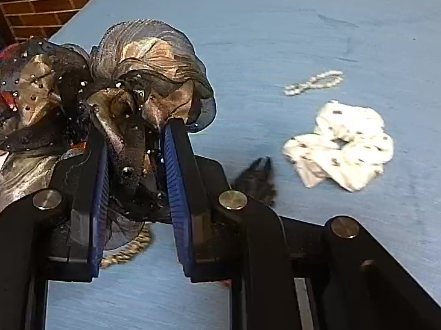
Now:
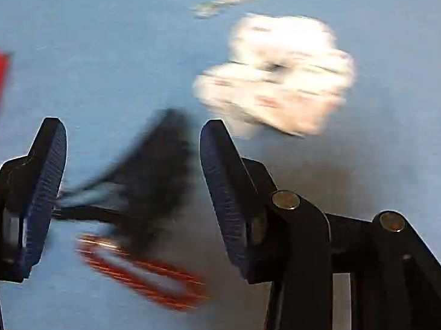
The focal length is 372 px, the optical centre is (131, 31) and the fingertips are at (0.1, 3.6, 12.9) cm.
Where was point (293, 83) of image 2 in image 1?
[351, 153]
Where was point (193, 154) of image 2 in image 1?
[275, 193]
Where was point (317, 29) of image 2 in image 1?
[374, 116]
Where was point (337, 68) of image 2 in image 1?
[381, 146]
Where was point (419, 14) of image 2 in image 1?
out of view
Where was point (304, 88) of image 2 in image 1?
[358, 157]
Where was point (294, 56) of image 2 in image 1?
[355, 134]
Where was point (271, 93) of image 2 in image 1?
[337, 157]
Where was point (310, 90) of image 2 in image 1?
[362, 159]
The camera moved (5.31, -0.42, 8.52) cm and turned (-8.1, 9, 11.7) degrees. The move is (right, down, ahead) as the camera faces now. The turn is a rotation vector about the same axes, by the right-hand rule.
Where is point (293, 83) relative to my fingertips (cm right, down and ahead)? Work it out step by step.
Same point in image 1: (351, 153)
Lens distortion: too large to triangulate
Depth ≈ 20.5 cm
Right of the camera ≈ 9.6 cm
Down from the camera ≈ 3.1 cm
From the fingertips = (right, down, depth) − fingertips = (9.6, 3.1, 20.5) − (0.1, 3.6, 12.9) = (9.5, -0.5, 7.6) cm
Would the fingertips close on that exact spot? no
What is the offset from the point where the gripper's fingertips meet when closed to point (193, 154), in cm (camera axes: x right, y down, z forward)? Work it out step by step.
Same point in image 1: (275, 193)
Lens distortion: too large to triangulate
Depth ≈ 22.8 cm
Right of the camera ≈ 4.0 cm
Down from the camera ≈ 7.9 cm
From the fingertips = (right, down, depth) − fingertips = (4.0, 7.9, 22.8) − (0.1, 3.6, 12.9) = (3.9, 4.3, 9.9) cm
Would the fingertips close on that exact spot? no
